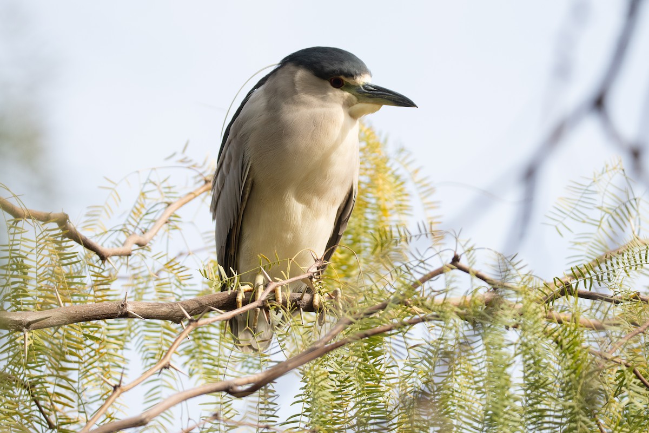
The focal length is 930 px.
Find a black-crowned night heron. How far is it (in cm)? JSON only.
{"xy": [291, 171], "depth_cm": 111.1}
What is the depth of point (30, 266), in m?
0.785
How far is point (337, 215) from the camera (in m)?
1.200
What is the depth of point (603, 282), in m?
0.750
